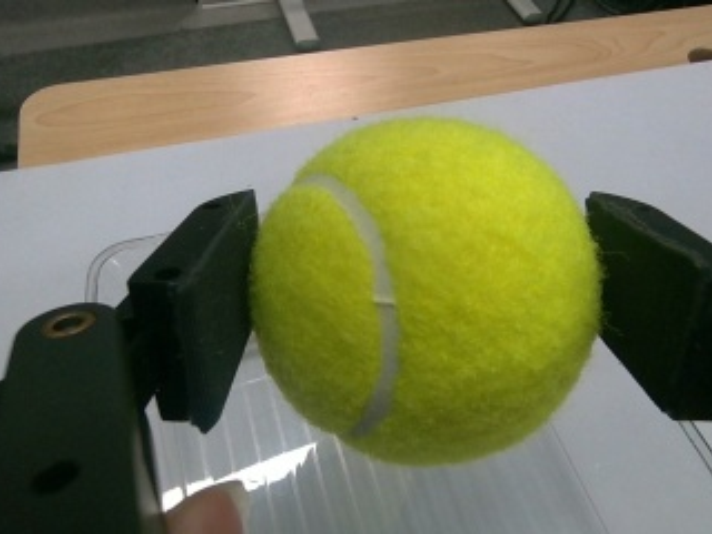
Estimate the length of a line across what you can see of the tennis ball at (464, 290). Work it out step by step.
Actual size ≈ 6.7 cm
Opposite edges: (252, 290), (599, 290)
Size in pixels = 599 - 252 = 347 px
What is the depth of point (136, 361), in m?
0.075
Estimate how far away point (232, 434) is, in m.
0.198
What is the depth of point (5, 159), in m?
1.108
